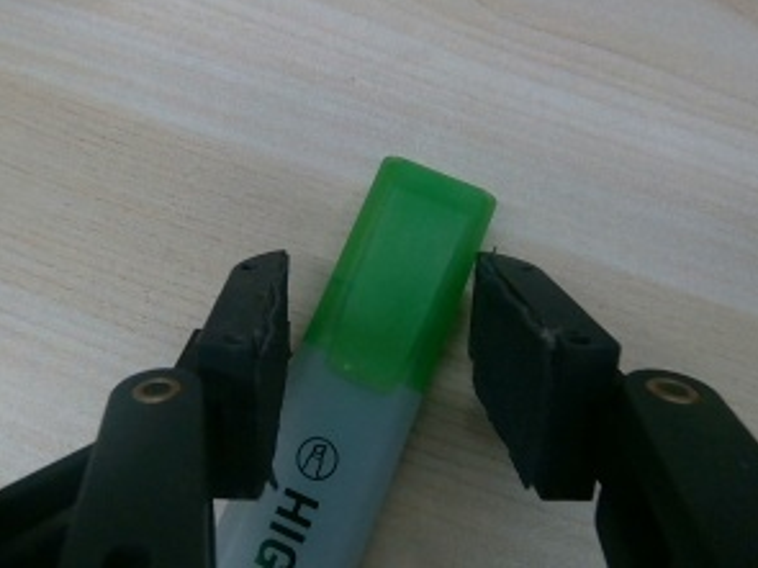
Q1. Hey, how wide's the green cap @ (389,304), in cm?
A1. 2.4 centimeters

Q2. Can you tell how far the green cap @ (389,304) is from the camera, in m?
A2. 0.102 meters

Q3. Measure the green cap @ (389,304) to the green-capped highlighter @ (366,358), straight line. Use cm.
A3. 1.1 centimeters

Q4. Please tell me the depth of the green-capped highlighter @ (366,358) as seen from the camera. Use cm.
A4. 10.1 centimeters

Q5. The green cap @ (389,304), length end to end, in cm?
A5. 4.3 centimeters

